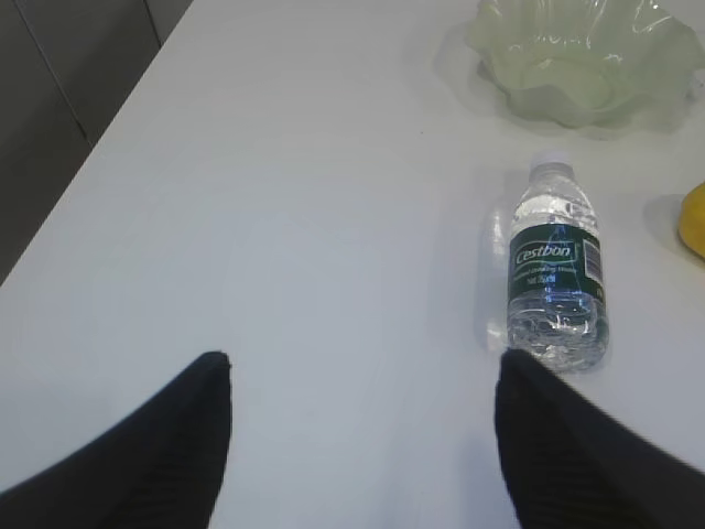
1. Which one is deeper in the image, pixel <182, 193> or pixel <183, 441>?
Pixel <182, 193>
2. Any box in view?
Nope
